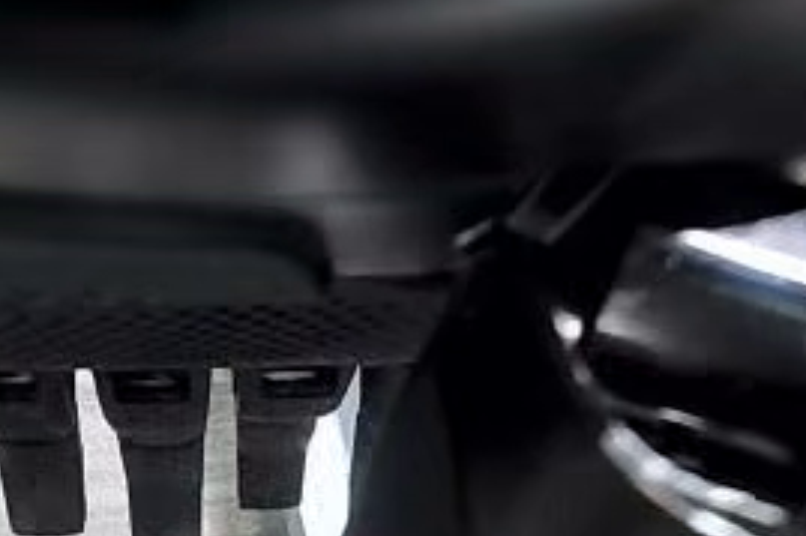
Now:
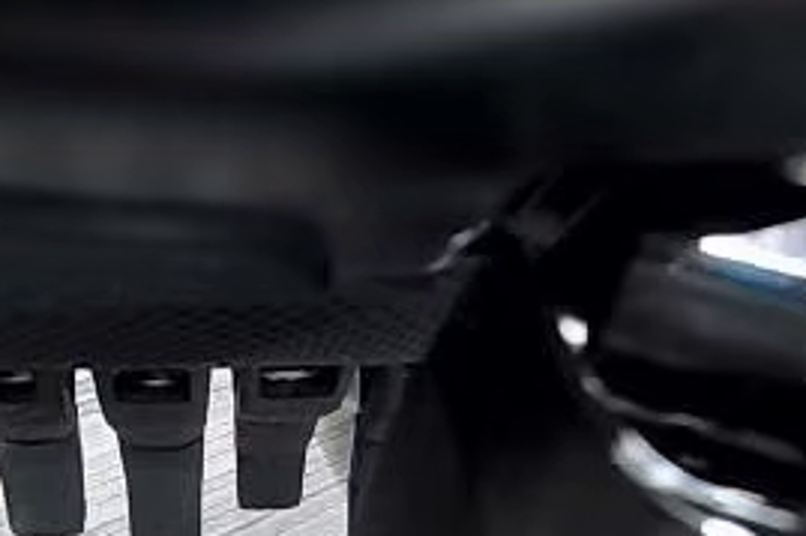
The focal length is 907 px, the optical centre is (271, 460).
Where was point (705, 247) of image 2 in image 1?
moved
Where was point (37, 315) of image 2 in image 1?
on the gripper
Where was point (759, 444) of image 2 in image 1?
on the gripper
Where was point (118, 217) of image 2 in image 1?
on the gripper
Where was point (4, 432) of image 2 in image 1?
on the gripper
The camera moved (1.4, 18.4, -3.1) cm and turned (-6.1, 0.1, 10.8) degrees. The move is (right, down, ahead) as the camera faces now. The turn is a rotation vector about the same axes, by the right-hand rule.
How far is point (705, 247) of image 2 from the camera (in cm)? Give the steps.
Same point in image 1: it moved, so can't triangulate
Estimated depth ≈ 5.6 cm
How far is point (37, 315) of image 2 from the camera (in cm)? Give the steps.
Same point in image 1: it moves with the camera, so can't triangulate
Estimated depth ≈ 7.6 cm
